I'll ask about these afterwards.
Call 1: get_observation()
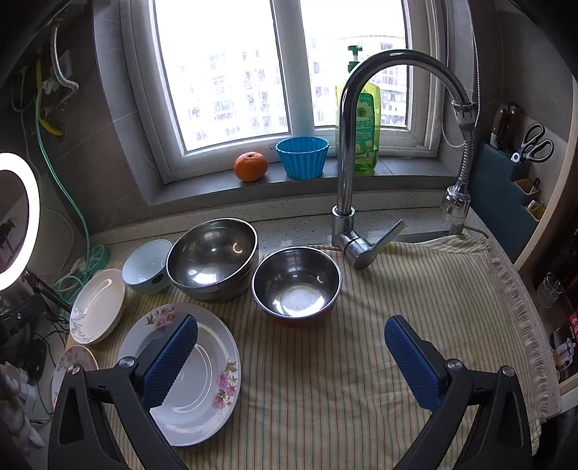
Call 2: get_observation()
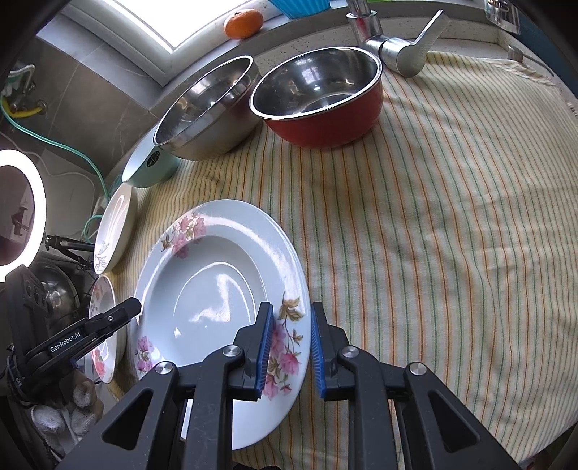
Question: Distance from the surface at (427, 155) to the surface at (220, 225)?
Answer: 0.172 metres

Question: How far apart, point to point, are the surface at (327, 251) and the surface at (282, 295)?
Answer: 0.051 metres

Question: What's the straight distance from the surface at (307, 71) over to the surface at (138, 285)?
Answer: 0.276 metres

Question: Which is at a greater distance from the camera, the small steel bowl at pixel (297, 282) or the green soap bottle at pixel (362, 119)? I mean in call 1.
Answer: the green soap bottle

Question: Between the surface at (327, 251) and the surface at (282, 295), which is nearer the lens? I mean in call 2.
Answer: the surface at (282, 295)

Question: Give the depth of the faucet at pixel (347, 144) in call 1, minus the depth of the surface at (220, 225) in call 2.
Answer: 0.147 metres

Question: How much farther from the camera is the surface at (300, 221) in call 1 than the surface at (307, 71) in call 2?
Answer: 0.342 metres

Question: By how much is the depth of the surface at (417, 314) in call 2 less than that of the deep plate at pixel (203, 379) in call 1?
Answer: 0.117 metres

